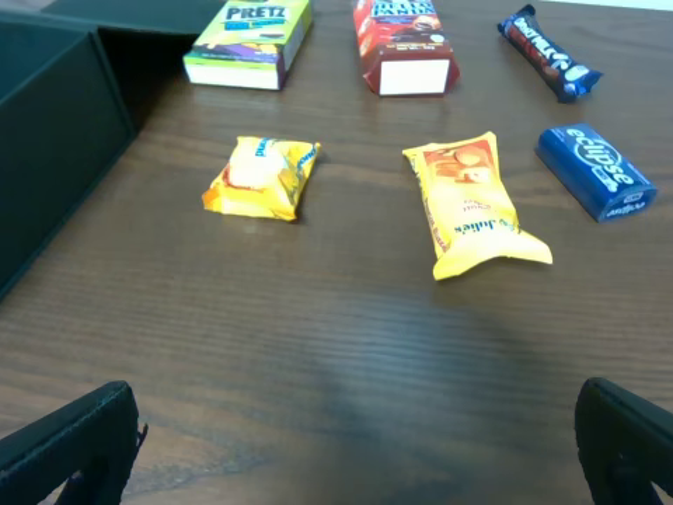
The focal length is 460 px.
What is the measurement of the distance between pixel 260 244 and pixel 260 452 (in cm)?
12.1

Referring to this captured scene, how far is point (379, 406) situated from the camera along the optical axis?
217mm

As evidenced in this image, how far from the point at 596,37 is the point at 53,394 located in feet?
1.826

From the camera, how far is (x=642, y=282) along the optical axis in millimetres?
263

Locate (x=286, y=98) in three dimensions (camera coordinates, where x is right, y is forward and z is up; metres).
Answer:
(-0.041, 0.380, 0.128)

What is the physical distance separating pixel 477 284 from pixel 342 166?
128 millimetres

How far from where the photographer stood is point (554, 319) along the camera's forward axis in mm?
247

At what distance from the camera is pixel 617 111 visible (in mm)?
375

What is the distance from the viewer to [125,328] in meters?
0.242

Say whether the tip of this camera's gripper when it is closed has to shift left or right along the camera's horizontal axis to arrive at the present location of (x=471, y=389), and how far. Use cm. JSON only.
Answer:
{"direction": "right", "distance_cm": 6.4}

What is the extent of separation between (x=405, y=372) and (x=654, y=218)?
208 mm

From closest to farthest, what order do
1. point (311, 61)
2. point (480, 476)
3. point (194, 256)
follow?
point (480, 476), point (194, 256), point (311, 61)

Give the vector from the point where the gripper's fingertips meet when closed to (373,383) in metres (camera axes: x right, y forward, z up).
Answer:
(0.016, 0.129, -0.030)

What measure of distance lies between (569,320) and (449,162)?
12.1 cm

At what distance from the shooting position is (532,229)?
289mm

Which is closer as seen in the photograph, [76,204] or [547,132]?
[76,204]

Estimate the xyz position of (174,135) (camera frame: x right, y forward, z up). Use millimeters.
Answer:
(-122, 346, 88)

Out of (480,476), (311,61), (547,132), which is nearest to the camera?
(480,476)

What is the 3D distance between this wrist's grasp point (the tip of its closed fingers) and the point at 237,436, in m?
0.132

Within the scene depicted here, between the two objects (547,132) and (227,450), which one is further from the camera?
(547,132)

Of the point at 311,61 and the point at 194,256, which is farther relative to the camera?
the point at 311,61

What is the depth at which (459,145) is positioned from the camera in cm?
30.6

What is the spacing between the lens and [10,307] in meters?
0.250

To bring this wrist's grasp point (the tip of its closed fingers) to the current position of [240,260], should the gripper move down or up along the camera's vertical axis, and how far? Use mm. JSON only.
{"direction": "up", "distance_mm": 30}

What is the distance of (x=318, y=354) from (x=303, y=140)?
176 millimetres

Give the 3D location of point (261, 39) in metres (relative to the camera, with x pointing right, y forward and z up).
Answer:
(-0.063, 0.385, 0.180)

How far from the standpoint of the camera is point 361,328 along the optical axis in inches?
9.57
